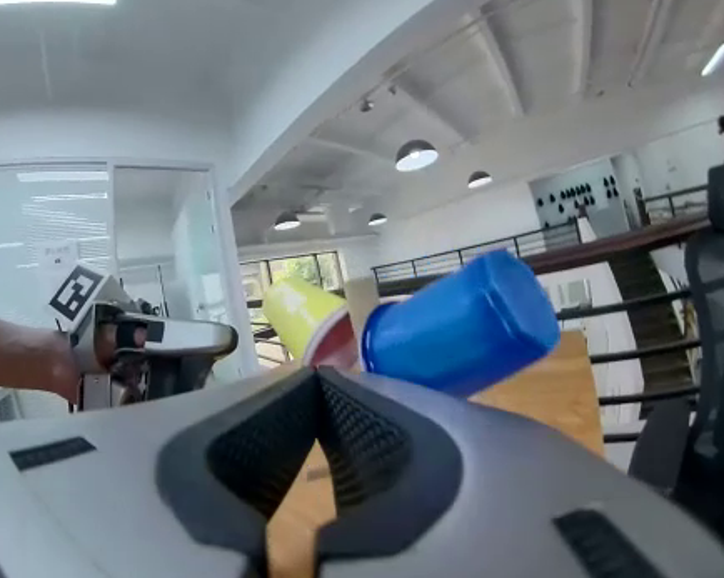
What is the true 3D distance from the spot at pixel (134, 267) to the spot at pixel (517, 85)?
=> 652 cm
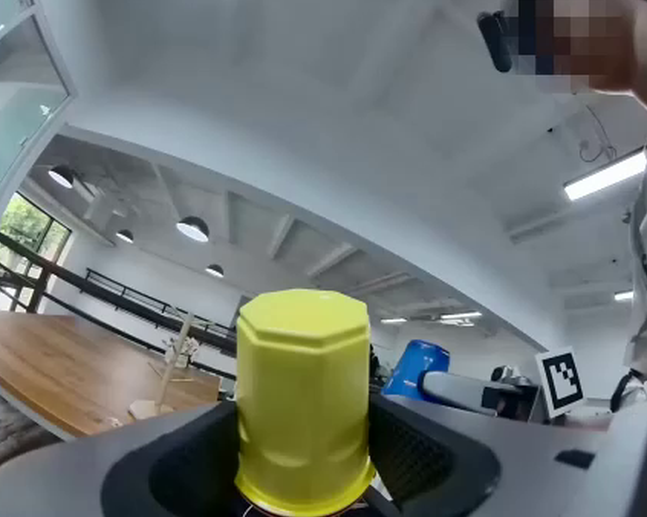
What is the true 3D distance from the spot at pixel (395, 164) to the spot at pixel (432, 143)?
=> 56 cm
